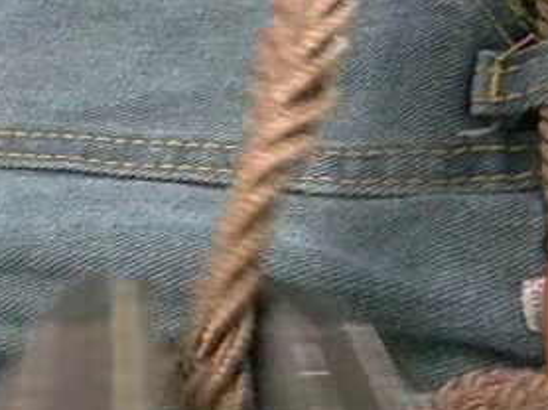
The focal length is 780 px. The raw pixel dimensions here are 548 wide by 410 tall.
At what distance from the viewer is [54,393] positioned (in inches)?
2.62

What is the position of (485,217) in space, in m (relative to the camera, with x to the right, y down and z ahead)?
(0.040, 0.003, 0.157)

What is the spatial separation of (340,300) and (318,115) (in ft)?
0.213

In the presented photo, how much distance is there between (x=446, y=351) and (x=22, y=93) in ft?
0.371

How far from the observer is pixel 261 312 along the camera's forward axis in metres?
0.085

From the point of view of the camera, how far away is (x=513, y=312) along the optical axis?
14.8cm

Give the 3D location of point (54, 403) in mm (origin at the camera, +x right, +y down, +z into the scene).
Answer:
(-19, 17, 66)

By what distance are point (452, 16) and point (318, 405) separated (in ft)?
0.395

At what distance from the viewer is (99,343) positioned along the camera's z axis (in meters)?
0.074

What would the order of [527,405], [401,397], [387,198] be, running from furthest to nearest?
[387,198], [527,405], [401,397]

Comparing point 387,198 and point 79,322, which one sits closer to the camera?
point 79,322

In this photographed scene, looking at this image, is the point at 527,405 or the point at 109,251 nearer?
the point at 527,405

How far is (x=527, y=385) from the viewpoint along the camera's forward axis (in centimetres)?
12.3

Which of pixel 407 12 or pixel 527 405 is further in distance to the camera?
pixel 407 12

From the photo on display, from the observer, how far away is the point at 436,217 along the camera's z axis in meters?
0.159

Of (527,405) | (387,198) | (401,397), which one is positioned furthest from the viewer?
(387,198)

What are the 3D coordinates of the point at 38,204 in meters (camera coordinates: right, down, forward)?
(-0.054, 0.000, 0.173)

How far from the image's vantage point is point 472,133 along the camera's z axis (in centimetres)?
16.5

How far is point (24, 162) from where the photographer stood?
17.7cm

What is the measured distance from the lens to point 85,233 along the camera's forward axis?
16.7 cm

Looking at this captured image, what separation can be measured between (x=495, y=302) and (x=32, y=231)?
0.097m

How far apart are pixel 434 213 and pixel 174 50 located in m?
0.072
